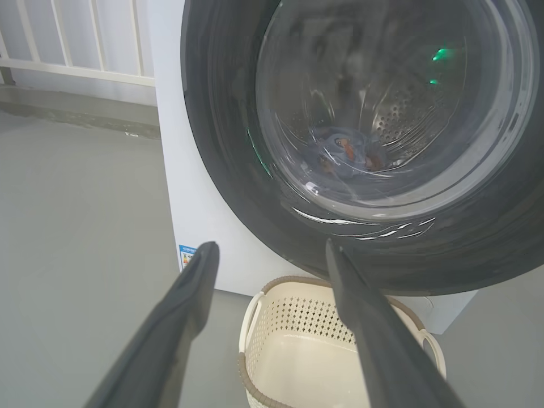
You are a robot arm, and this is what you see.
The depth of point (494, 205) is 14.1 in.
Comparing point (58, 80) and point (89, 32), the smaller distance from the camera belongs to point (89, 32).
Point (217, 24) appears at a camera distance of 13.3 in.
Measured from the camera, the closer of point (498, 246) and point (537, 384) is point (498, 246).
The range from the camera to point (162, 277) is 26.2 in.
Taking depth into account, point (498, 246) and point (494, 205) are 2.4 in apart.
